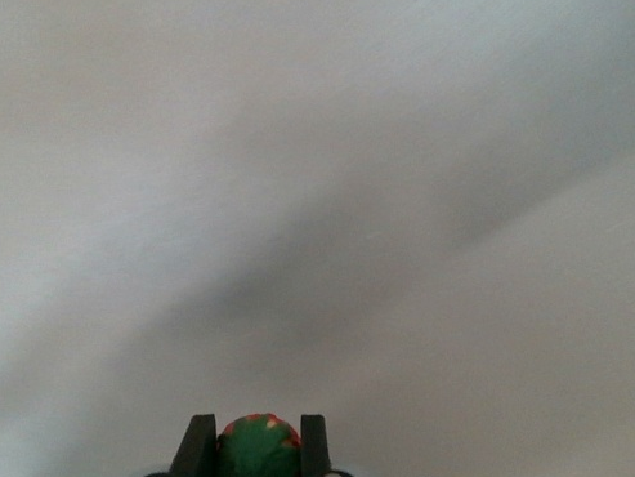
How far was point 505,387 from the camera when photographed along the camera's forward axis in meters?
0.300

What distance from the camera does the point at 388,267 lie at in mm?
287

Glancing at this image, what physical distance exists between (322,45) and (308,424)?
7.32 inches

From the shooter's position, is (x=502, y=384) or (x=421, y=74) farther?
(x=502, y=384)

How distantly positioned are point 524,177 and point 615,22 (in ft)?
0.250

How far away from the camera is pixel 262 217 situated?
0.946 ft

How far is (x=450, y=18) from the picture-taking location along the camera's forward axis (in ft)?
0.792

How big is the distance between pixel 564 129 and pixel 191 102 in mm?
192

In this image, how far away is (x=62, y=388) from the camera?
355 millimetres

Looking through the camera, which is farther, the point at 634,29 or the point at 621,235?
the point at 621,235

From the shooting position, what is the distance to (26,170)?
0.301 meters

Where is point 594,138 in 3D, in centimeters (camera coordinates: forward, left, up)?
(24.9, -13.4, 4.8)

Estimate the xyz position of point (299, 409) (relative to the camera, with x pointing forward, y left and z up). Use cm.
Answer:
(32.8, 1.2, -11.4)

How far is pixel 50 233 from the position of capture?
313 mm

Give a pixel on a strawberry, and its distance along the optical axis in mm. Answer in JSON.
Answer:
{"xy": [256, 464], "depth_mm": 141}

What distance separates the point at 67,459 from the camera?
1.248 feet

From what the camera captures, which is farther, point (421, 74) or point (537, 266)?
point (537, 266)

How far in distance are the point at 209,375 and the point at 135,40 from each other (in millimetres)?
211
